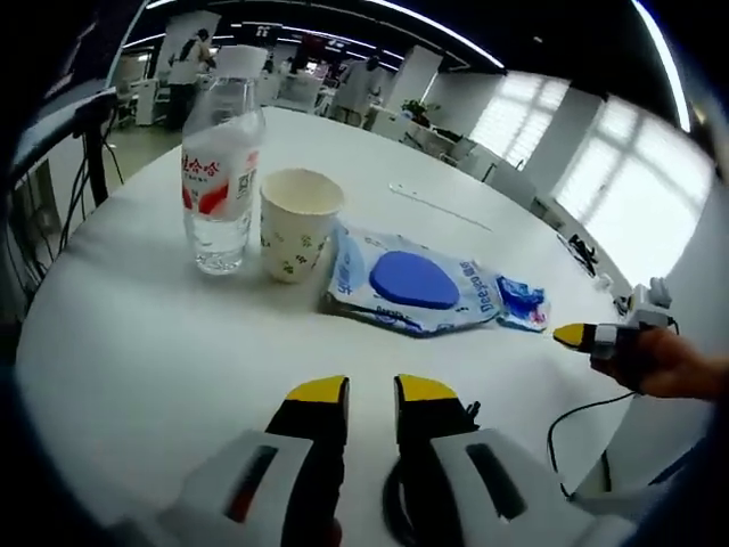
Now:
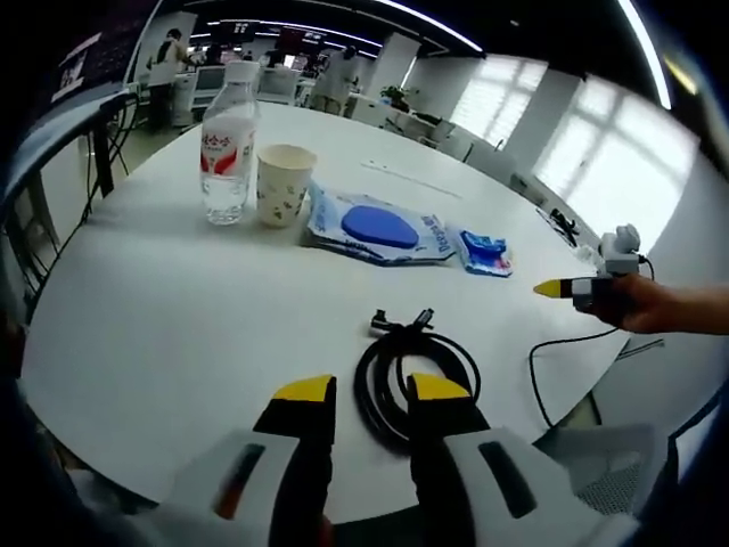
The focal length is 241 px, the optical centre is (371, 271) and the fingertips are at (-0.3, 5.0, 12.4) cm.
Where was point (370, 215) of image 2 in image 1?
[405, 266]
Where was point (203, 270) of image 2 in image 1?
[192, 343]
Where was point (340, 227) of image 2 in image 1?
[368, 284]
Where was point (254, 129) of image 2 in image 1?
[256, 149]
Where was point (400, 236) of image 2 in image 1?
[439, 294]
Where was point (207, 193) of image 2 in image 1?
[194, 236]
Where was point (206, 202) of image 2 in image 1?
[194, 245]
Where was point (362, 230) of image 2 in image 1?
[396, 289]
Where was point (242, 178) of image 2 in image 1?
[238, 218]
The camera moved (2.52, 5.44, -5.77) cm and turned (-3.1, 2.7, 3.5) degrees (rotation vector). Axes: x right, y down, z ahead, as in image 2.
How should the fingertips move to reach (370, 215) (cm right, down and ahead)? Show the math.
In image 1: (405, 266)
Lens distortion: small
Corrected for the turn = (405, 266) rotated by (3.1, -2.7, -3.5) degrees = (393, 251)
Disparity in y = 251 - 215 = 36 px
Pixels from centre = 251 - 271 = -20 px
Depth = (focal length · move down - pixels from centre · move ahead) / disparity = (241 · 5.44 - (-20) · (-5.77)) / 36 = (1311.04 - 115.4) / 36 = 1195.64 / 36 = 33.2 cm
Right of the camera ≈ -0.1 cm
Down from the camera ≈ -7.9 cm
Offset = (right, down, depth) - fingertips = (-0.1, -7.9, 33.2) - (-0.3, 5.0, 12.4) = (0.2, -12.9, 20.8) cm
Would closing now pinch that exact spot? no
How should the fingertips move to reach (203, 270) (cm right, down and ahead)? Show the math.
In image 1: (192, 343)
Lens distortion: too large to triangulate
Estimated depth ≈ 18.5 cm
Right of the camera ≈ -15.7 cm
Down from the camera ≈ -0.1 cm
Offset = (right, down, depth) - fingertips = (-15.7, -0.1, 18.5) - (-0.3, 5.0, 12.4) = (-15.4, -5.1, 6.1) cm
Would closing now pinch that exact spot? no
